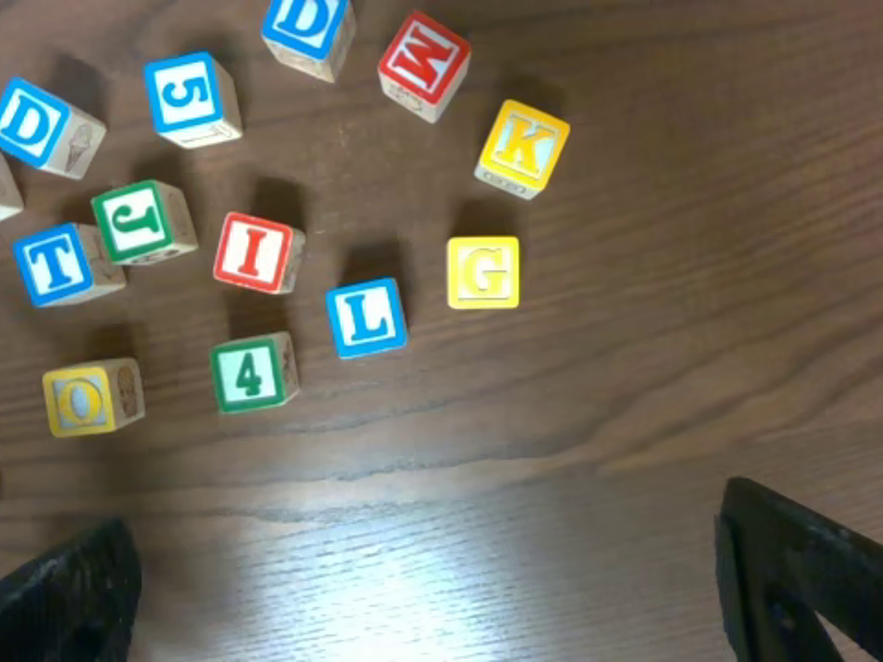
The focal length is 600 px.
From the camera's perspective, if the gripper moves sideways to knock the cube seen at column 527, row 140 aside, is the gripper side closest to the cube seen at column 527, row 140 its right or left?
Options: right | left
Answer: right
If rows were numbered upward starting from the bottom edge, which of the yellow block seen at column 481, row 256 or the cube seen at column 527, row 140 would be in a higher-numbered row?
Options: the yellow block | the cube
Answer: the cube
